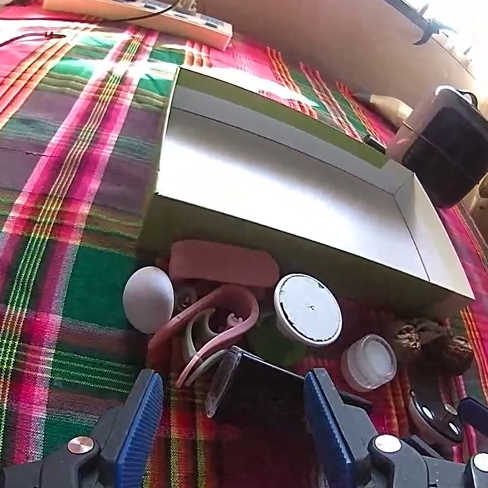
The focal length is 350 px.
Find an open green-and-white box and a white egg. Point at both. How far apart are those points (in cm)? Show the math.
Open green-and-white box: at (288, 178), depth ≈ 24.4 cm
White egg: at (148, 299), depth ≈ 12.5 cm
Gap in the image plane ≈ 11.2 cm
Depth gap = 24.4 - 12.5 = 11.9 cm
Straight-line distance = √(gap in the image plane² + depth gap²) = √(11.2² + 11.9²) = 16.3 cm
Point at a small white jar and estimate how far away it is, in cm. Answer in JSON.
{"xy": [369, 362], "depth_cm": 16.1}
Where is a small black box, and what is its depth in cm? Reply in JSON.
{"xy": [260, 391], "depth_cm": 12.0}
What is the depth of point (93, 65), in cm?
23.1
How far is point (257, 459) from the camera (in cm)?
12.9
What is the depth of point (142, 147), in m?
0.198
